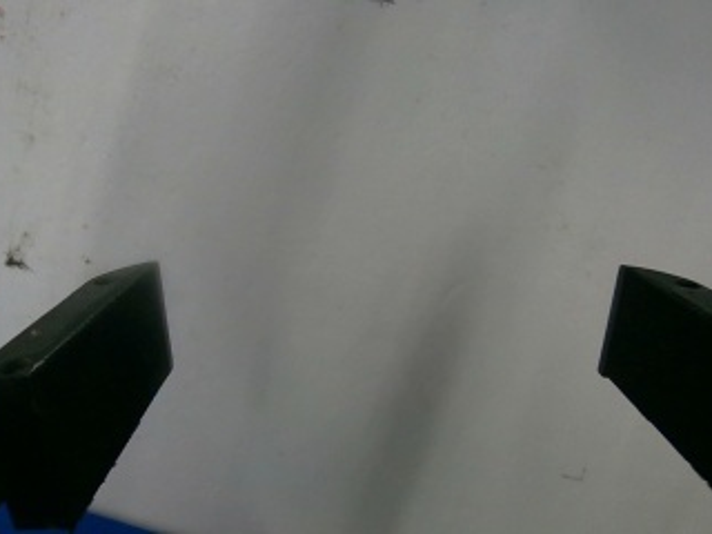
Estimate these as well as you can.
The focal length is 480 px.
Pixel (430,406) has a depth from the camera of 159 millimetres.
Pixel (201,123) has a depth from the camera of 150 millimetres.
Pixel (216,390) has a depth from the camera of 159 millimetres.
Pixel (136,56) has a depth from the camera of 148 millimetres.
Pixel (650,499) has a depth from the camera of 162 millimetres.
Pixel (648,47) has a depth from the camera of 148 millimetres.
